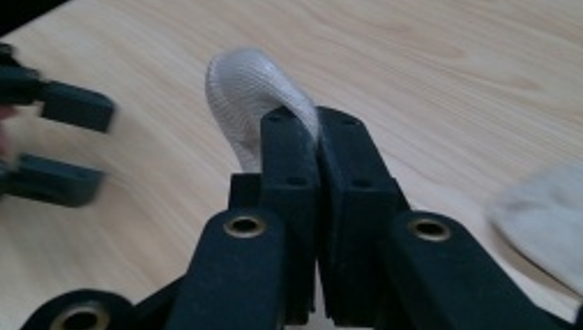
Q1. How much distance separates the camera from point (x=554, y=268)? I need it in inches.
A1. I'd say 9.0in.

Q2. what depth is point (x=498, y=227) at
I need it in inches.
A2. I'd say 9.6in.

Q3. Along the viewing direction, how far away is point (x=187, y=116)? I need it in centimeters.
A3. Point (x=187, y=116) sits about 31.3cm away.

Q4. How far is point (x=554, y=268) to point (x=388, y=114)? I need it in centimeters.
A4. approx 11.8cm

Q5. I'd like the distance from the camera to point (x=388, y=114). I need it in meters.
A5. The depth is 0.297m.

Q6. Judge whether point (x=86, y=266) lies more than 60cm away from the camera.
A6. no

